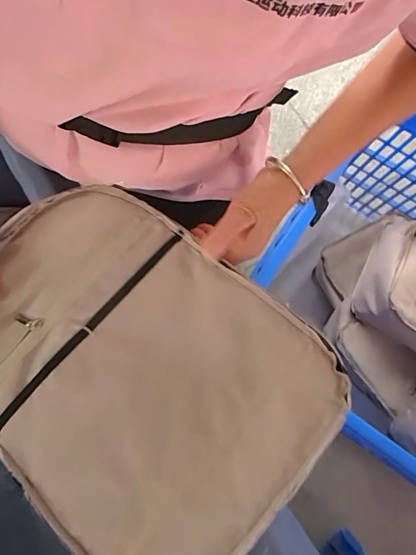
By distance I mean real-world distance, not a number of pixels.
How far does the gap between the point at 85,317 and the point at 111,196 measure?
127mm

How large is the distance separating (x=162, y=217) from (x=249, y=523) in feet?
0.953

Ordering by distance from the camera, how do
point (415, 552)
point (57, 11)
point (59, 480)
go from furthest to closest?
point (415, 552) → point (59, 480) → point (57, 11)

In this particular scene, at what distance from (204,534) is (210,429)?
8.3cm

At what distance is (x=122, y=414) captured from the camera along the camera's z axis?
400mm

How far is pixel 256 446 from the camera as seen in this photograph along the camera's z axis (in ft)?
1.308

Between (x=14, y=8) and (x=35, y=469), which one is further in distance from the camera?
(x=35, y=469)

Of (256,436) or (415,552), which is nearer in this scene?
(256,436)

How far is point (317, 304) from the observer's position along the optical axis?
124.0 cm

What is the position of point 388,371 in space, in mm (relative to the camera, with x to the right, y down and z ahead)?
(434, 221, 1063)

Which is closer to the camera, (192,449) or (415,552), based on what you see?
(192,449)

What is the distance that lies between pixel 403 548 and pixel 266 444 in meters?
1.120

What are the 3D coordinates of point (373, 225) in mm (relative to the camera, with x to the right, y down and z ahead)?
(443, -145, 1147)

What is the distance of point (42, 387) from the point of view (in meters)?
0.399

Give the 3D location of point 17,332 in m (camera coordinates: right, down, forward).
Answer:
(-0.190, 0.053, 0.416)

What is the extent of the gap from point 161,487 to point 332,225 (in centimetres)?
105.9

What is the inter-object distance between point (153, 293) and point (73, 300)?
78 millimetres

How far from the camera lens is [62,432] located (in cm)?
39.4

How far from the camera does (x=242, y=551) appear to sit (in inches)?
15.22

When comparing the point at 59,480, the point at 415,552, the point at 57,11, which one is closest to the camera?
the point at 57,11

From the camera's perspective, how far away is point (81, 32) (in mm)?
220

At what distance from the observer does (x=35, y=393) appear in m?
0.399

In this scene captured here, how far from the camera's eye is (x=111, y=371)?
0.406m
